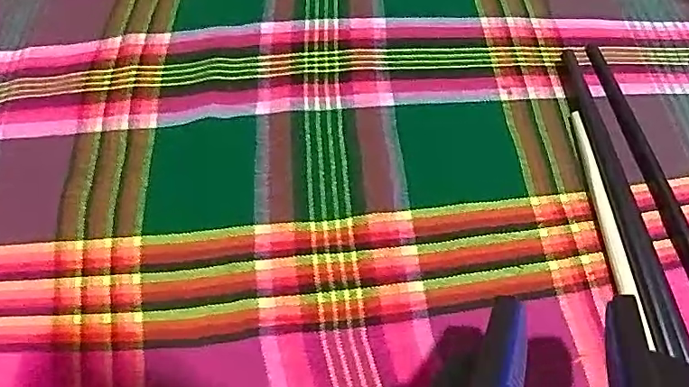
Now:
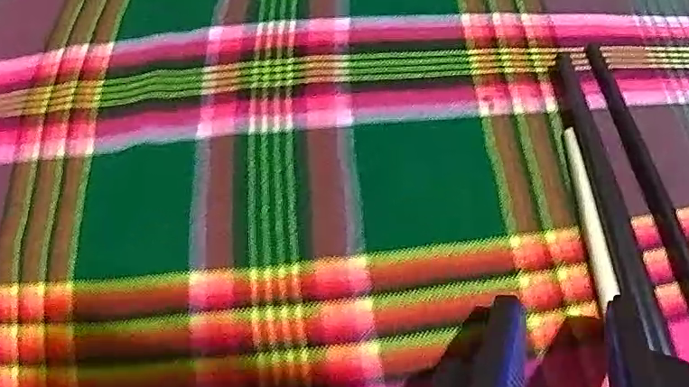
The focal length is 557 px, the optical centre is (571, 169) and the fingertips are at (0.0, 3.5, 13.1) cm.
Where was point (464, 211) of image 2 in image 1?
[492, 176]
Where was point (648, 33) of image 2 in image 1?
[638, 36]
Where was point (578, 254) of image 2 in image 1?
[587, 213]
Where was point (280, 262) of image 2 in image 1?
[336, 217]
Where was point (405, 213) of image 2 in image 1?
[441, 177]
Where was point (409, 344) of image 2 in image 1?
[449, 283]
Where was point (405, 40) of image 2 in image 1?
[433, 37]
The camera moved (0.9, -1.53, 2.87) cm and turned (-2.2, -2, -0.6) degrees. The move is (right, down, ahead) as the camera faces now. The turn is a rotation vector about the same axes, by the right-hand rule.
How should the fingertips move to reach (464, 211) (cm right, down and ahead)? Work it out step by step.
In image 1: (492, 176)
Lens distortion: small
Corrected for the turn = (492, 176) rotated by (2.2, 2, 0.6) degrees = (512, 154)
Disparity in y = 154 − 211 = -57 px
Pixels from centre = 154 − 169 = -15 px
Depth = (focal length × move down − pixels from centre × move ahead) ÷ disparity = (557 × (-1.53) − (-15) × 2.87) ÷ (-57) = (-852.21 − (-43.05)) ÷ (-57) = -809.16 ÷ (-57) = 14.2 cm
Right of the camera = (x − centre x) × depth ÷ focal length = (464 − 571) × 14.2 ÷ 557 = -2.7 cm
Down from the camera = (y − centre y) × depth ÷ focal length = (211 − 169) × 14.2 ÷ 557 = 1.1 cm
Offset = (right, down, depth) − fingertips = (-2.7, 1.1, 14.2) − (0.0, 3.5, 13.1) = (-2.7, -2.4, 1.1) cm
Between the fingers? no
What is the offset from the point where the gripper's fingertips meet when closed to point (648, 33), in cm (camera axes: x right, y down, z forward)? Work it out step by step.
In image 1: (638, 36)
Lens distortion: small
Corrected for the turn = (638, 36) rotated by (2.2, 2, 0.6) degrees = (660, 13)
Disparity in y = 13 − 33 = -20 px
Pixels from centre = 13 − 169 = -156 px
Depth = (focal length × move down − pixels from centre × move ahead) ÷ disparity = (557 × (-1.53) − (-156) × 2.87) ÷ (-20) = (-852.21 − (-447.72)) ÷ (-20) = -404.49 ÷ (-20) = 20.2 cm
Right of the camera ≈ 2.9 cm
Down from the camera ≈ -5.1 cm
Offset = (right, down, depth) − fingertips = (2.9, -5.1, 20.2) − (0.0, 3.5, 13.1) = (2.9, -8.6, 7.1) cm
Between the fingers? no
